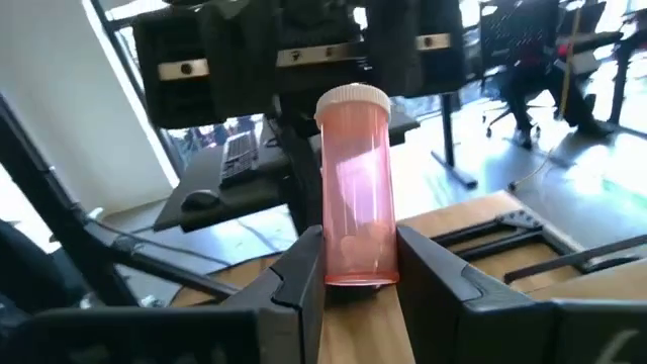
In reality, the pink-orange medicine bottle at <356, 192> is 0.022 m wide.
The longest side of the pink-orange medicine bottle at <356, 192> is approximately 0.063 m.
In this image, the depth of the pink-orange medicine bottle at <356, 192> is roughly 0.099 m.
